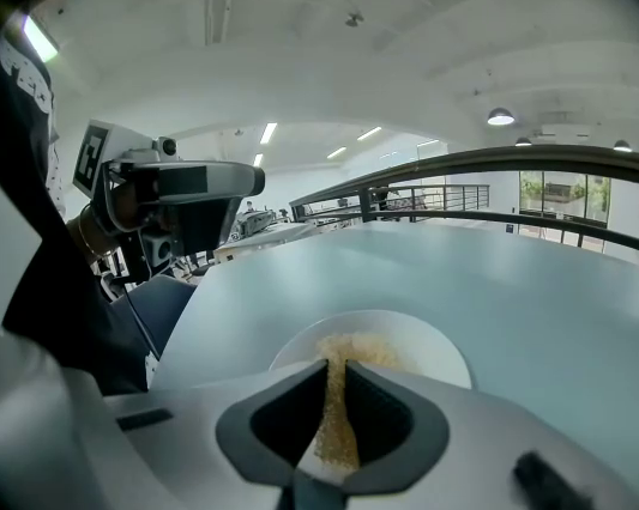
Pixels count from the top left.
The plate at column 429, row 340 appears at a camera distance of 12.7 centimeters.
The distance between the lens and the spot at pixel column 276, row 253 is 63.3 centimeters.
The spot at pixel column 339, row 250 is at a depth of 50.4 centimeters.
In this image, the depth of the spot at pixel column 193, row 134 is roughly 182.8 centimeters.
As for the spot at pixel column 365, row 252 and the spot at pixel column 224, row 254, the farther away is the spot at pixel column 224, row 254.
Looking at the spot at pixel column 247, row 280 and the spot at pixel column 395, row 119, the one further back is the spot at pixel column 395, row 119.
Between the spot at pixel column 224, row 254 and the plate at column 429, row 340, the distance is 145.2 centimeters.
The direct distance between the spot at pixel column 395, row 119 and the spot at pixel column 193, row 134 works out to 323.3 centimeters.
